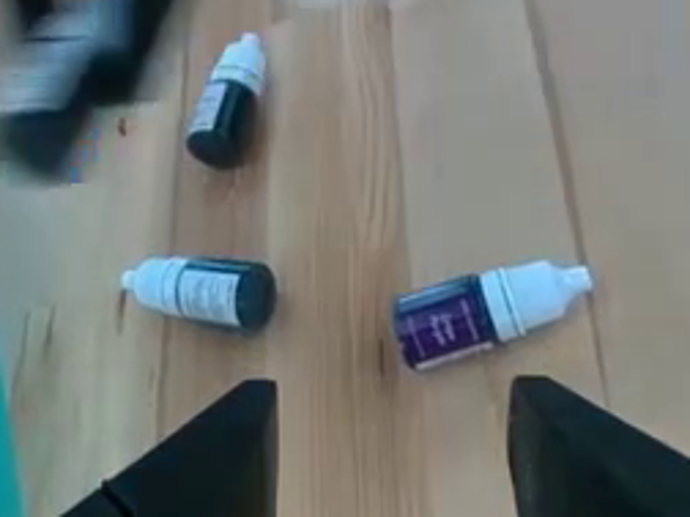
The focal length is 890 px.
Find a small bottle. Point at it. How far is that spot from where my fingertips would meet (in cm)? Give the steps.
Where the fingertips would meet: pixel (399, 424), depth: about 11.0 cm
Small bottle: pixel (472, 313), depth: about 21.4 cm
Ahead = object depth - fingertip depth = 21.4 - 11.0 = 10.4 cm
Right of the fingertips: about 2.7 cm
Down from the fingertips: about -0.8 cm
Distance = sqrt(ahead^2 + right^2 + down^2) = sqrt(10.4^2 + 2.7^2 + (-0.8)^2) = 10.8 cm
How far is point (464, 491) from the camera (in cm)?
21.0
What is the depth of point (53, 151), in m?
0.164
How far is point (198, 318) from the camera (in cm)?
25.3
